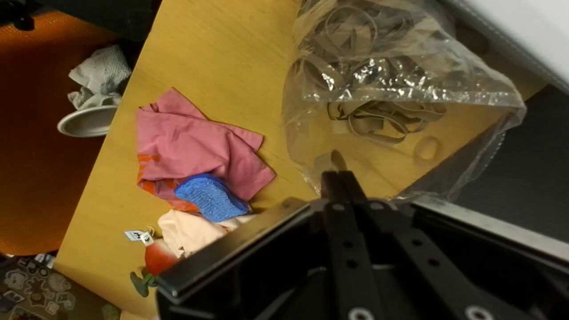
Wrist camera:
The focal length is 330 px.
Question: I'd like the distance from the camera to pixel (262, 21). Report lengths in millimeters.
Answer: 406 millimeters

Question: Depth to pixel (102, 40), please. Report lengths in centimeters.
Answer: 63.9 centimeters

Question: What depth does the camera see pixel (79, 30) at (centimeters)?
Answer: 54.7 centimeters

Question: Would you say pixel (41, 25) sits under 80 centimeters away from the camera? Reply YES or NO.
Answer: YES

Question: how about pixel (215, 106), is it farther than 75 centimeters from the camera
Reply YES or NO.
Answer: NO

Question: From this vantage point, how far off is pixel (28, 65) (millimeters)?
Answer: 592 millimeters

